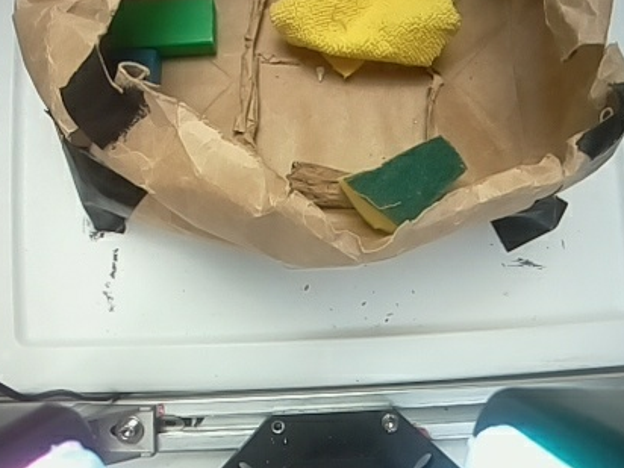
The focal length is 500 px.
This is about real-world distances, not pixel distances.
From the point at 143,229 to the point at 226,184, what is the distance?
0.435 ft

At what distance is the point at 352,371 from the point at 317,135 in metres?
0.14

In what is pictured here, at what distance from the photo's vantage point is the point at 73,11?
18.8 centimetres

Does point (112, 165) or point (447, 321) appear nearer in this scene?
point (112, 165)

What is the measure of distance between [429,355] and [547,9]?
0.596ft

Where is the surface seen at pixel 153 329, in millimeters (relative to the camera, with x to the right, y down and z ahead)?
(-91, 55, 280)

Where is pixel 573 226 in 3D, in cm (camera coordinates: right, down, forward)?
(15.4, -0.5, 30.2)

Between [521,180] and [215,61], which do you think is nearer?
[521,180]

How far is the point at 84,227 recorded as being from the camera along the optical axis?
0.28 metres

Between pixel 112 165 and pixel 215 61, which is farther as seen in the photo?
pixel 215 61

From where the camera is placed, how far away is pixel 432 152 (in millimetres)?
263

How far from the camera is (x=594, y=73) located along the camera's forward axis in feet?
0.67

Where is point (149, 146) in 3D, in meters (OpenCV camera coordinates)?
(-0.059, -0.032, 0.180)

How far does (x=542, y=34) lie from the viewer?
0.979ft

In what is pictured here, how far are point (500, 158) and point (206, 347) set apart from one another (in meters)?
0.20

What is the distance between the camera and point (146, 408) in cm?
27.3

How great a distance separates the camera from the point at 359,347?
0.28 meters

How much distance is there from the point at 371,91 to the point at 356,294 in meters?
0.12

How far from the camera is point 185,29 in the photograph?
0.934 ft

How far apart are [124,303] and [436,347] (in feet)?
0.59

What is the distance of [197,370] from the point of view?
0.28 m
